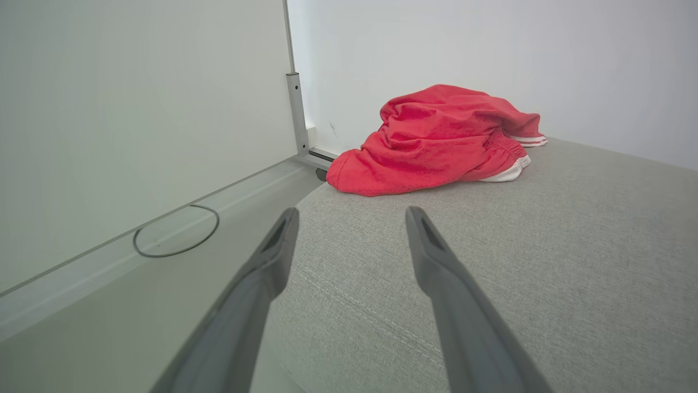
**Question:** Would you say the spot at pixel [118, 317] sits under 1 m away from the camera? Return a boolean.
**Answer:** true

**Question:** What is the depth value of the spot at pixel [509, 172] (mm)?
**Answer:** approx. 318 mm

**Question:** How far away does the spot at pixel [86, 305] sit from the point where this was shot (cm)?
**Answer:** approx. 62.8 cm

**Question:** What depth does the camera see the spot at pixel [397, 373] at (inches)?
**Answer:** approx. 8.0 in

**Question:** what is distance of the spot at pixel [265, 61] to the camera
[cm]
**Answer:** approx. 85.0 cm

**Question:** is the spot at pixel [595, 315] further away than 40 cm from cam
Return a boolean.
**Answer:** false

